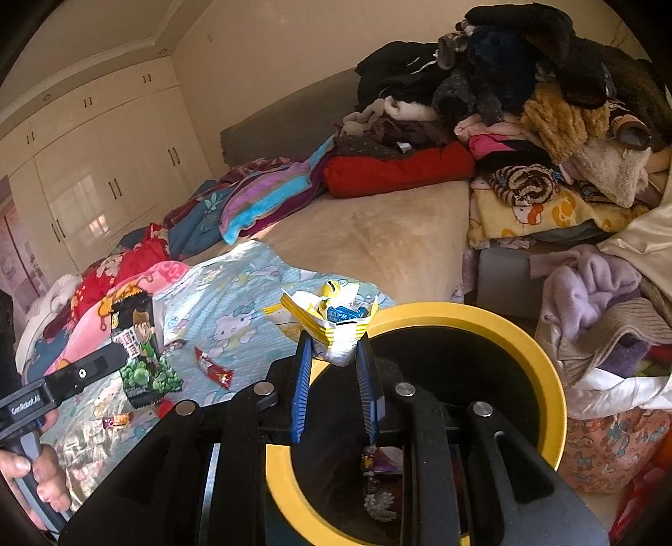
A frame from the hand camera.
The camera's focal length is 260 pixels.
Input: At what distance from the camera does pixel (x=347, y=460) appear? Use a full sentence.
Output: The camera's distance to pixel (x=347, y=460) comes out to 31.1 centimetres.
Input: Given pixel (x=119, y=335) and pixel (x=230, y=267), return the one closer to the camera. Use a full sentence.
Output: Of pixel (x=119, y=335) and pixel (x=230, y=267), nearest the camera position is pixel (x=119, y=335).
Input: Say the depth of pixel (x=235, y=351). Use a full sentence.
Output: The camera is separated from pixel (x=235, y=351) by 35.5 centimetres.
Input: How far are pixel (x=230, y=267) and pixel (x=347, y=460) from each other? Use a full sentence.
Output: The distance of pixel (x=230, y=267) from pixel (x=347, y=460) is about 51.6 centimetres.
